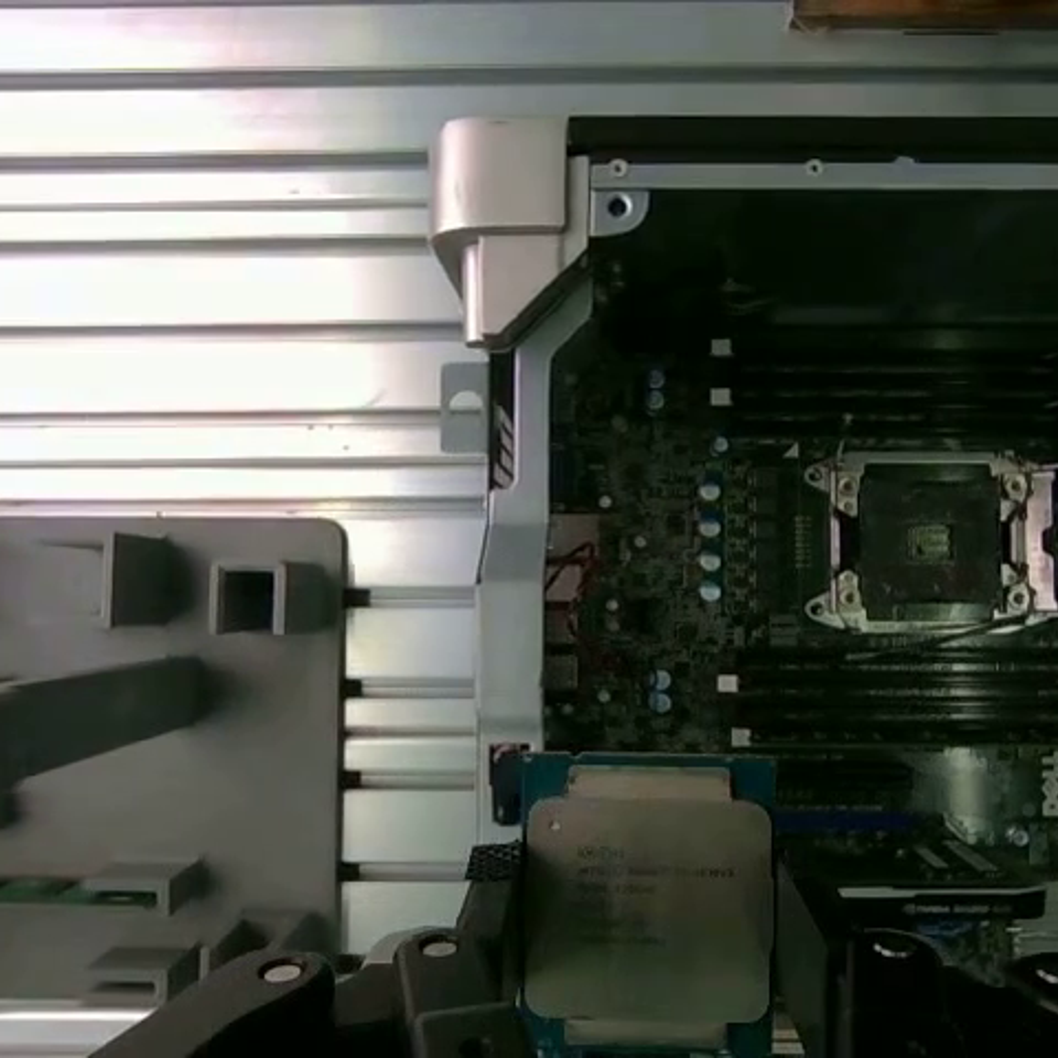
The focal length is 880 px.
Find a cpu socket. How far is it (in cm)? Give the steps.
Location: (935, 530)
Opposite edges: (830, 543), (1044, 540)
Span in the image = √((1044 - 830)² + (543 - 540)²) = 214 px
Physical span ≈ 8.6 cm
Depth = focal length · physical span / span in the image = 880 · 8.6 / 214 = 35.4 cm
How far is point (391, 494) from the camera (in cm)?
38.9
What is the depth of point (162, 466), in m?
0.392
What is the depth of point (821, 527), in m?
0.364
